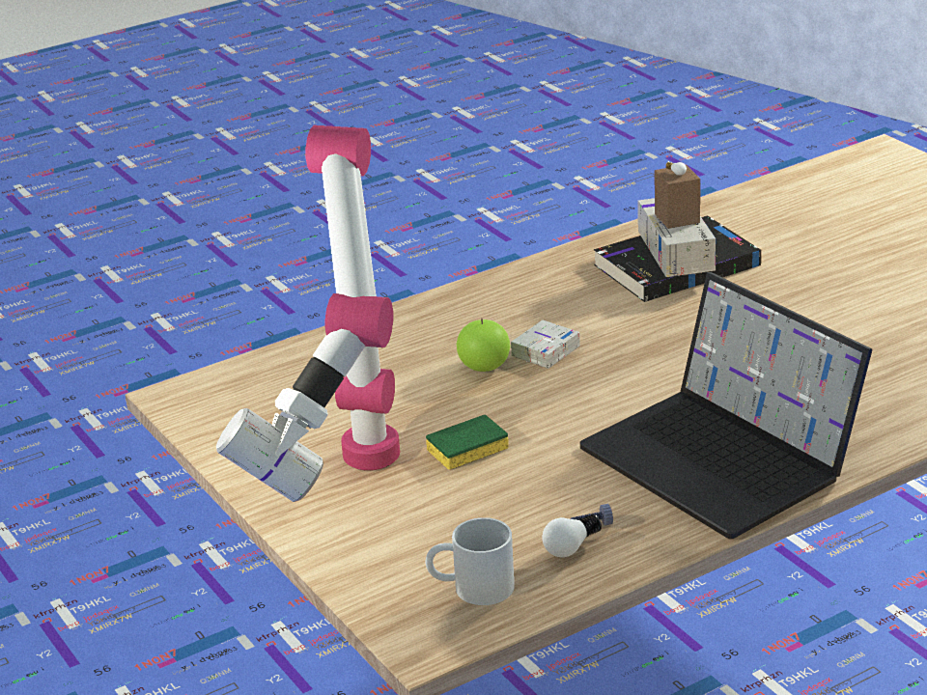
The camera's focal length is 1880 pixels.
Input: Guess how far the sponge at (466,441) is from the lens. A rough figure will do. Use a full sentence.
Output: The z-distance from the camera to the sponge at (466,441) is 2.7 metres.
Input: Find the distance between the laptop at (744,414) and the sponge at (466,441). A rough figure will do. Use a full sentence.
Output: From the laptop at (744,414) to the sponge at (466,441) it is 0.4 metres.
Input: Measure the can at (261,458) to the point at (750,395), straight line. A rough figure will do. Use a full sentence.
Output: Measured in 3D, the distance from the can at (261,458) to the point at (750,395) is 0.8 metres.
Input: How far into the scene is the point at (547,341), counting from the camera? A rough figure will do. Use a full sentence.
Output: The range from the camera to the point at (547,341) is 3.0 metres.
